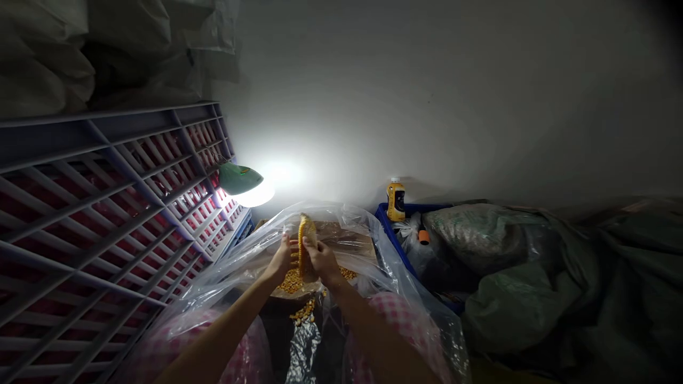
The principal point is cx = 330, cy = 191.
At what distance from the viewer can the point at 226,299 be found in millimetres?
324

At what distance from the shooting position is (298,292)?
0.468 m

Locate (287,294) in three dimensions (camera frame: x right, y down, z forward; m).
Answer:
(-0.117, 0.373, 0.455)

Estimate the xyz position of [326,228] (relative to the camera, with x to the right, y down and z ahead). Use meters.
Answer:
(-0.016, 0.207, 0.711)

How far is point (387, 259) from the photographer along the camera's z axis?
409 mm

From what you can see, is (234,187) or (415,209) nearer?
(234,187)

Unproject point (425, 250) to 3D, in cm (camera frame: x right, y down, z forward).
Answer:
(30.9, 25.4, 54.0)

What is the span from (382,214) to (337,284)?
1.411 ft

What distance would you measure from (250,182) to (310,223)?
7.56 inches

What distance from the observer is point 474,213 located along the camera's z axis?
1.793 ft

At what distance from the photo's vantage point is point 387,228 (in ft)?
1.961

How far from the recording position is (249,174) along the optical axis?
0.396 metres

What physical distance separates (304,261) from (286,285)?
43.7 centimetres

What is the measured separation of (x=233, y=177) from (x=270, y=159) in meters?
0.293

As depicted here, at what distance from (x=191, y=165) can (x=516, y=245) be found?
803 mm

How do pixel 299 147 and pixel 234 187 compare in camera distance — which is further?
pixel 299 147

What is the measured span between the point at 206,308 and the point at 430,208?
818 mm

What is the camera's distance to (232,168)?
377mm

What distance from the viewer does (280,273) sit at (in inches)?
12.30

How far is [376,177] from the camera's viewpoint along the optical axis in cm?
89.8
